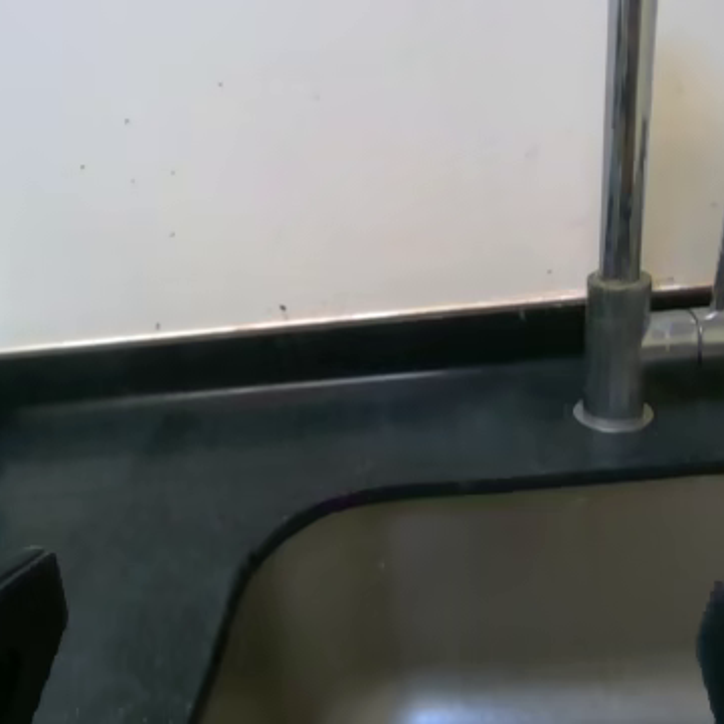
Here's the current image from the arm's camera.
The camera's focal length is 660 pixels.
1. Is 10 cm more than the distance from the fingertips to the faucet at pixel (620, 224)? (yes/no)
No
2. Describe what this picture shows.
A dark countertop with a metal basin and a shiny upright metal fixture stands against a pale, speckled wall, with dark gripper parts at the lower edges.
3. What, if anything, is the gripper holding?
Nothing
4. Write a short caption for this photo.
A sink set into a dark counter beside a white wall.
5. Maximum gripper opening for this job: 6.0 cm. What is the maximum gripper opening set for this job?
The maximum gripper opening is 6.0 cm.
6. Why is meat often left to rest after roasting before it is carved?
Resting helps the meat keep its juices when it is cut.
